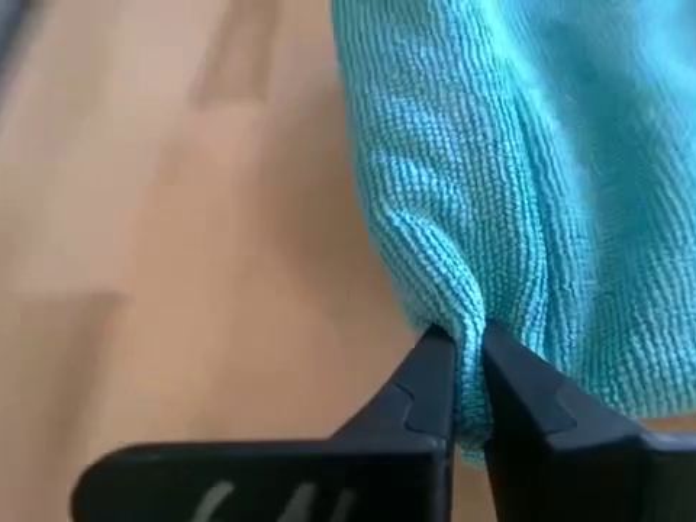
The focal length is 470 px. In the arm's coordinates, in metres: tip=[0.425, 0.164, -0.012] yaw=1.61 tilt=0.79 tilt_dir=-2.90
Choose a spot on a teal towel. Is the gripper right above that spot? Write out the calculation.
Teal towel: pixel (615, 147)
Spot straight below the gripper: (464, 342)
Gap right in the picture ≈ 0.043 m
Gap up in the picture ≈ 0.053 m
Picture right, in the arm's axes = (cos(yaw), sin(yaw)) = (cos(1.61), sin(1.61)) = (-0.039, 0.999)
Picture up, in the arm's axes = (-sin(yaw), cos(yaw)) = (-0.999, -0.039)
Move = gap right * picture right + gap up * picture up = 0.043 * (-0.039, 0.999) + 0.053 * (-0.999, -0.039) = (-0.055, 0.041) m
Goal = tip + move = (0.425, 0.164) + (-0.055, 0.041) = (0.370, 0.205) m
Distance to move = sqrt((-0.055)^2 + 0.041^2) = 0.069 m
Lined up (within 0.02 m)? 0.069 >= 0.02, so no
